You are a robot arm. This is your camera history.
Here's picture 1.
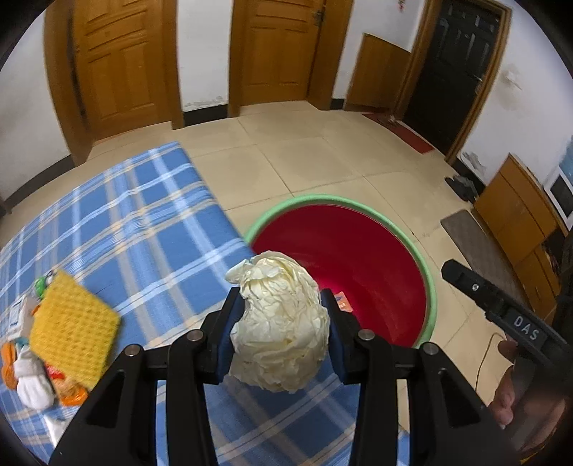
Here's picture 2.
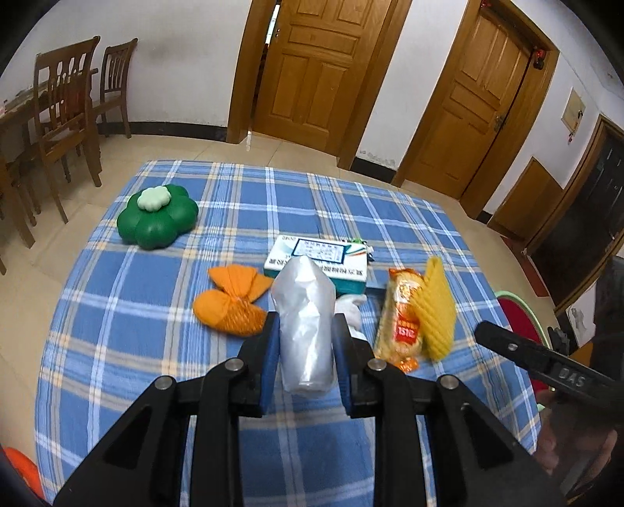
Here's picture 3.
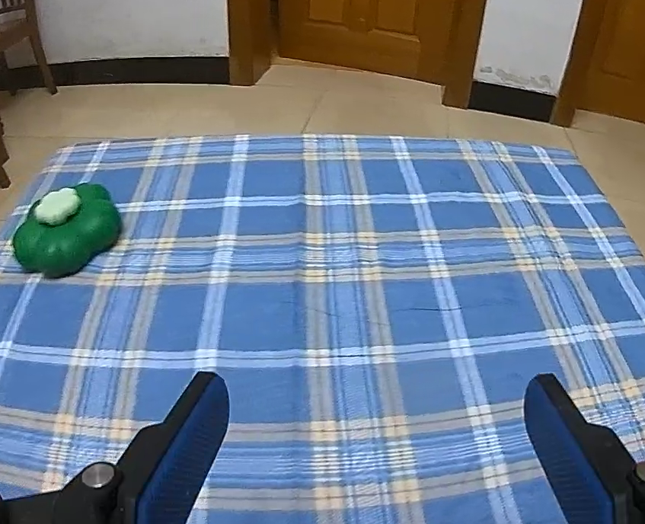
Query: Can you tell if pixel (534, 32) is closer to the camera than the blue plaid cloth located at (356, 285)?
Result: nope
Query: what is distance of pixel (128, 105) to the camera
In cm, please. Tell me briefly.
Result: Maybe 179 centimetres.
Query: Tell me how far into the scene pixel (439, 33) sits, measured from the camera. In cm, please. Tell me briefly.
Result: Close to 174 centimetres.
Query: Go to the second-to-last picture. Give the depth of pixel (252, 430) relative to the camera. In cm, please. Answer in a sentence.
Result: I'd say 13 centimetres.
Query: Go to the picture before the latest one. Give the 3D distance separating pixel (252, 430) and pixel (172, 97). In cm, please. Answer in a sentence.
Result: The distance is about 209 centimetres.
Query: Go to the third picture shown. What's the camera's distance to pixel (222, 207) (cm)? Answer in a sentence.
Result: I'd estimate 37 centimetres.
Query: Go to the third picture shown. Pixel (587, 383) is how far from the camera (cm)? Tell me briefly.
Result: About 25 centimetres.
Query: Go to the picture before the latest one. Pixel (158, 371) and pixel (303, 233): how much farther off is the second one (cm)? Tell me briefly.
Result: Just about 14 centimetres.
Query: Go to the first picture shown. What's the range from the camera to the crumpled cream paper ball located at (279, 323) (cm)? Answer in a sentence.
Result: It's roughly 9 centimetres from the lens.
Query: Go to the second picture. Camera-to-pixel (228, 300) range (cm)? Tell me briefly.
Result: 17 centimetres or so.
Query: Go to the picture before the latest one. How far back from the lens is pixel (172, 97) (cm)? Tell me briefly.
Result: Maybe 133 centimetres.
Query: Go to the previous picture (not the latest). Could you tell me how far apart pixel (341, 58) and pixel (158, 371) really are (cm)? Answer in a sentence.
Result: That's roughly 196 centimetres.
